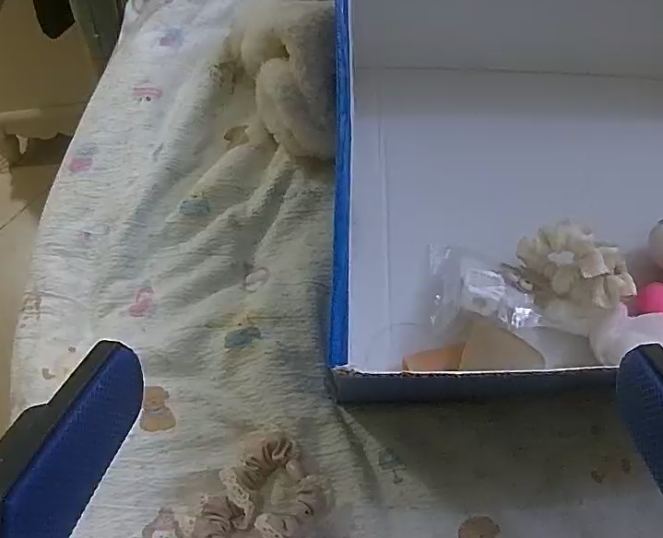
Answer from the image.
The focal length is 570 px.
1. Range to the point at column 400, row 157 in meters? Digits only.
0.340
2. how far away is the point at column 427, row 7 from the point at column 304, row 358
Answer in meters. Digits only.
0.213
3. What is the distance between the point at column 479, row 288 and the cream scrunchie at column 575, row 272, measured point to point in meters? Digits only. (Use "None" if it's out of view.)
0.055
